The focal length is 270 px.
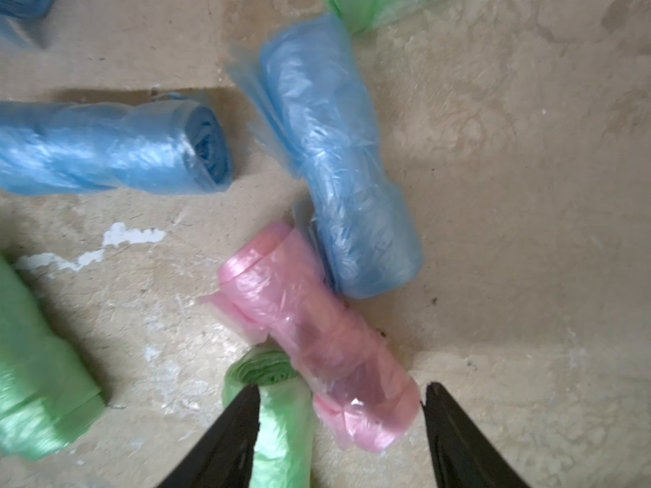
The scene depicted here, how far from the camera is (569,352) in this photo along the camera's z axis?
13.4 cm

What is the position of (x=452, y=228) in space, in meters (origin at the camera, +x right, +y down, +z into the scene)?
(0.064, -0.007, 0.134)

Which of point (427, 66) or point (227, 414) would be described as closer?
point (227, 414)

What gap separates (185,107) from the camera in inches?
4.44

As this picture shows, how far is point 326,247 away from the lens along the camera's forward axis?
0.385ft

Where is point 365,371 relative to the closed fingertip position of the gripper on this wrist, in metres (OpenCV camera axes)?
(0.011, 0.001, 0.023)

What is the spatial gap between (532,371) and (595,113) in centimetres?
12.2

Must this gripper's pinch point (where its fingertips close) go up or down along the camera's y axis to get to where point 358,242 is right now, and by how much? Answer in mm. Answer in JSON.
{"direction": "up", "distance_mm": 51}

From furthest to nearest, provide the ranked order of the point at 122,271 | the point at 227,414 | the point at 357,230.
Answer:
the point at 122,271 → the point at 357,230 → the point at 227,414

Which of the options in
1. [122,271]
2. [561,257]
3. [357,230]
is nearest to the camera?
[357,230]

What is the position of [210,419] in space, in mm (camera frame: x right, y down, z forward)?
(-66, 94, 161)

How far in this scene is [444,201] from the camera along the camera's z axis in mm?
133

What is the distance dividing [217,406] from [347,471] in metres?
0.082

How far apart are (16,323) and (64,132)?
10.0cm

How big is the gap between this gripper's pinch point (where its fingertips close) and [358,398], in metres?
0.028

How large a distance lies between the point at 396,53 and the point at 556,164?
9.2 centimetres

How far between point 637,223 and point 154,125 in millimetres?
219

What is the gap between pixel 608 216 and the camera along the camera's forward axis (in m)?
0.125

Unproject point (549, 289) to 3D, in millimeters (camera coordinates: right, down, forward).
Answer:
(113, 22, 132)

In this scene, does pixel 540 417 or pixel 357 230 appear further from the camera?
pixel 540 417

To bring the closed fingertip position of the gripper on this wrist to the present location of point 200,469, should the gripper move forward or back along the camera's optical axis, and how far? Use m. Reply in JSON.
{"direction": "back", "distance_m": 0.033}

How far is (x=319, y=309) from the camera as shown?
11.8 cm

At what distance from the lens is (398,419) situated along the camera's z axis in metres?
0.119

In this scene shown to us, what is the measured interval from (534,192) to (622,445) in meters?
0.135

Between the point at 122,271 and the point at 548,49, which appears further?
the point at 122,271

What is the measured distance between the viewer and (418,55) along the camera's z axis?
127 millimetres

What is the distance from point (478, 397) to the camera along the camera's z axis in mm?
142
